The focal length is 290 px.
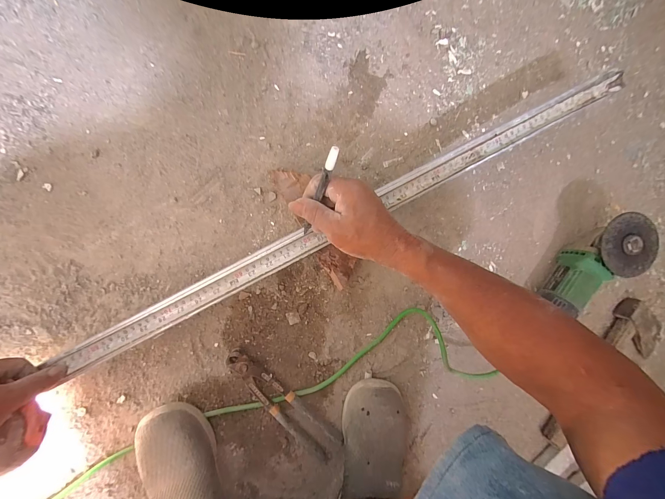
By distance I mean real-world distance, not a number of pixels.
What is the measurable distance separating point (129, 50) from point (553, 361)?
1.955 ft

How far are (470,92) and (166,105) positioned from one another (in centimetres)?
46.7

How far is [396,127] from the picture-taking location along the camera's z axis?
0.455 meters

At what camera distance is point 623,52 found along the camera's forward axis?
52.3 cm

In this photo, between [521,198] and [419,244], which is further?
[521,198]

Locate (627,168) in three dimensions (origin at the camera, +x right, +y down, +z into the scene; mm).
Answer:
(539, -148, 528)

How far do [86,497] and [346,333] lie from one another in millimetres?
433

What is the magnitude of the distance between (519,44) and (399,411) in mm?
628

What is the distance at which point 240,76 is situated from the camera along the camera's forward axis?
1.364ft

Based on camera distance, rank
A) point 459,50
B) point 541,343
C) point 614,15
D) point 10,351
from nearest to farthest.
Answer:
point 541,343, point 10,351, point 459,50, point 614,15

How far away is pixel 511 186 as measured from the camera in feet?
1.620

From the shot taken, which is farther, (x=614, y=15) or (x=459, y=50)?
(x=614, y=15)

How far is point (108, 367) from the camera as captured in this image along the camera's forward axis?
408 millimetres

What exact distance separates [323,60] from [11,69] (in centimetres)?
39.9

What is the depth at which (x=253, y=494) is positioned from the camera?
44.3 cm

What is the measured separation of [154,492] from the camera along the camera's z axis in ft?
1.267

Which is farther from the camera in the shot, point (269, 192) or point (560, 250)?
point (560, 250)

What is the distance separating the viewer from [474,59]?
0.472 m

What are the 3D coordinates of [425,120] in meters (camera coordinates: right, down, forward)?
(0.149, -0.207, 0.462)

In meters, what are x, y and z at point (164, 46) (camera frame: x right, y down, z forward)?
(-0.231, -0.278, 0.396)

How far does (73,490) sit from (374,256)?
537 mm

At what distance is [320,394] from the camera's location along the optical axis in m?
0.454

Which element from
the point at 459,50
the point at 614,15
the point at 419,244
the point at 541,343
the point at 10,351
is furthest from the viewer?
the point at 614,15
